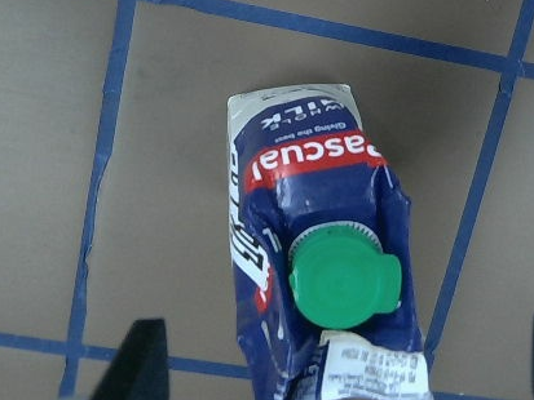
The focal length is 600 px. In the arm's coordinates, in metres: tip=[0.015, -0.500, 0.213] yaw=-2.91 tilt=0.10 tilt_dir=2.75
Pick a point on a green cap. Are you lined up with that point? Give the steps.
Green cap: at (345, 283)
Spot straight below the gripper: (331, 280)
Offset right in the picture ≈ 0.005 m
Offset up in the picture ≈ -0.001 m
Picture right, in the arm's axes = (cos(yaw), sin(yaw)) = (cos(-2.91), sin(-2.91)) = (-0.973, -0.230)
Picture up, in the arm's axes = (-sin(yaw), cos(yaw)) = (0.230, -0.973)
Move = offset right · picture right + offset up · picture up = 0.005 · (-0.973, -0.230) + (-0.001) · (0.230, -0.973) = (-0.005, 0.000) m
Goal = tip + move = (0.015, -0.500) + (-0.005, 0.000) = (0.010, -0.500) m
Distance to move = √((-0.005)² + 0.000²) = 0.005 m
Lined up (within 0.02 m)? 0.005 < 0.02, so yes
